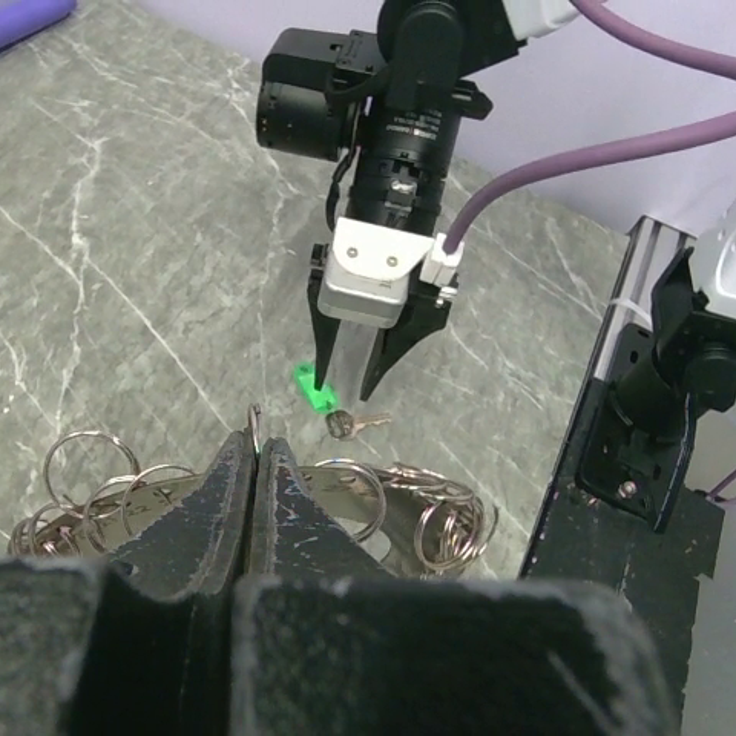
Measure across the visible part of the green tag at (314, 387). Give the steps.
Real size ≈ 4.4 cm
Endpoints: (300, 365), (330, 410)
Size in the image = √((330 - 300)² + (410 - 365)²) = 54 px
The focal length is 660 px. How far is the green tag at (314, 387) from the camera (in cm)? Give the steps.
Depth = focal length · real size / size in the image = 660 · 4.4 / 54 = 53.8 cm
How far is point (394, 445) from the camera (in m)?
0.498
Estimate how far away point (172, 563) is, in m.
0.079
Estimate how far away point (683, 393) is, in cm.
47.9
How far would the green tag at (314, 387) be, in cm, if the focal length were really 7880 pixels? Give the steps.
Depth = focal length · real size / size in the image = 7880 · 4.4 / 54 = 642.1 cm
